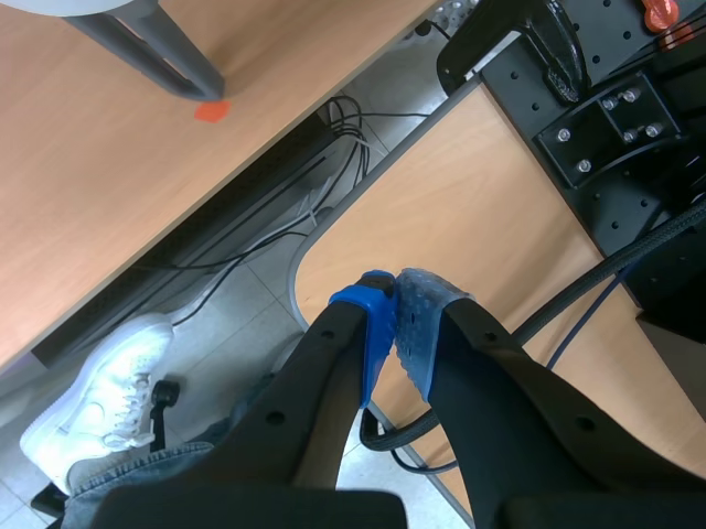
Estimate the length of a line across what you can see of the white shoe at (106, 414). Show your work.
True size ≈ 24.9 cm
Edge pixels: (51, 480), (173, 335)
Apparent size = √((173 − 51)² + (480 − 335)²) = 189 px
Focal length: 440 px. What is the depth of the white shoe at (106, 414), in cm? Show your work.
Depth = focal length × true size / apparent size = 440 × 24.9 / 189 = 58.0 cm
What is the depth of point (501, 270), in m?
0.369
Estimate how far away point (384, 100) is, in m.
1.020
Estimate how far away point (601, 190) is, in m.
0.355
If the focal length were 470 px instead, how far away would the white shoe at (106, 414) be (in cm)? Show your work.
Depth = focal length × true size / apparent size = 470 × 24.9 / 189 = 61.9 cm
